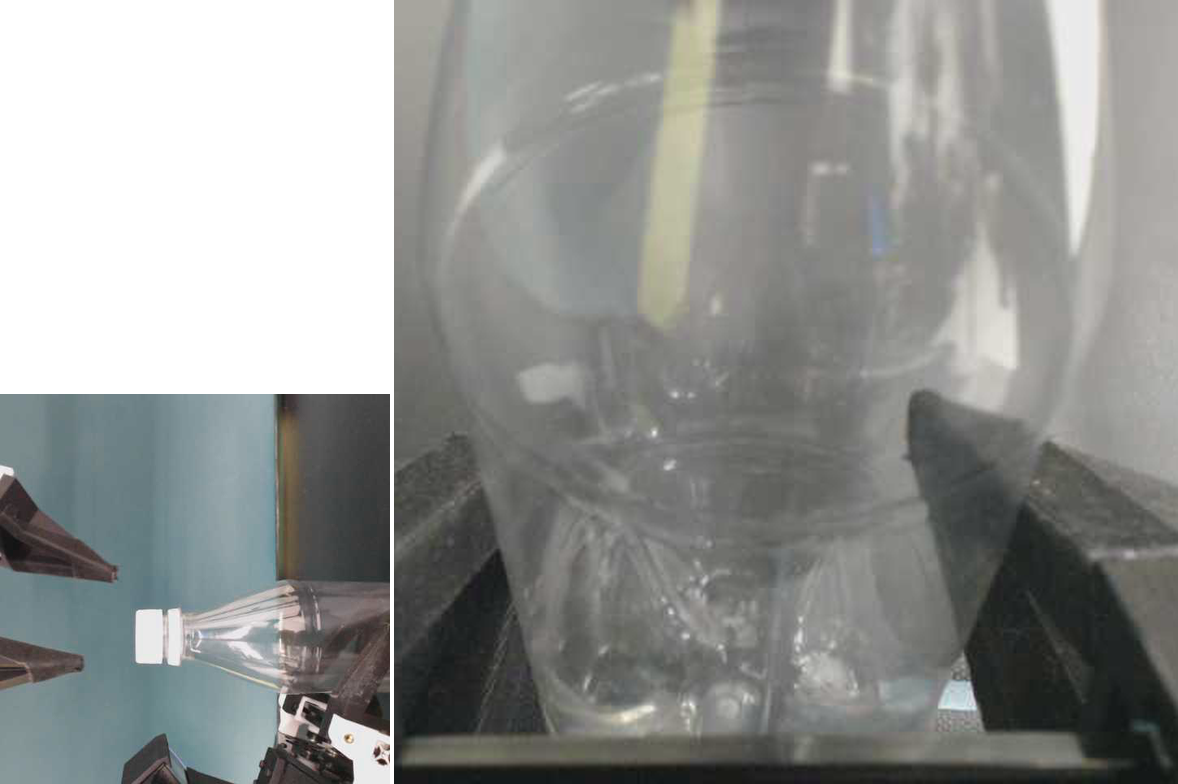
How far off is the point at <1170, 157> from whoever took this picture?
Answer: 7.4 inches
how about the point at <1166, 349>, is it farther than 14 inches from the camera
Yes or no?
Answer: no
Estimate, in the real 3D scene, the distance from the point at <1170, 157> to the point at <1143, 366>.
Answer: 1.5 inches
